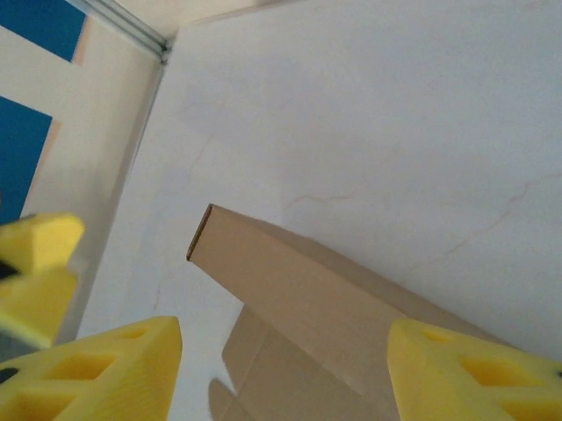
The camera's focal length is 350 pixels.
**What's the z-distance of the spot at (404,393) from the camera in cm? No need to be exact.**
8 cm.

**Need the farther of the spot at (486,197) and the spot at (16,372) from the camera.**
The spot at (486,197).

**Work out which of the spot at (439,46) and the spot at (520,236) is closer to the camera.**
The spot at (520,236).

**Tell me whether the spot at (112,175) is closer to the camera than the spot at (493,90).**
No.

**Measure the straight-line distance from the spot at (493,90) to the spot at (486,197). Use cm. No need to be exact.**
11 cm.

